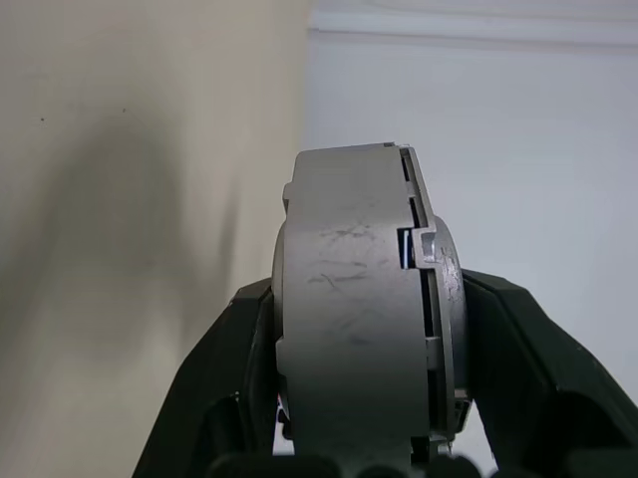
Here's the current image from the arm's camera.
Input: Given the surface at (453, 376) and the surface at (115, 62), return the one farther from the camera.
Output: The surface at (115, 62)
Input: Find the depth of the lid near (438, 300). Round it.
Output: Around 0.08 m
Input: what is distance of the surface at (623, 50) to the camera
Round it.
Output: Around 0.79 m
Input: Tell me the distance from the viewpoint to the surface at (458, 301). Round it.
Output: Around 0.08 m
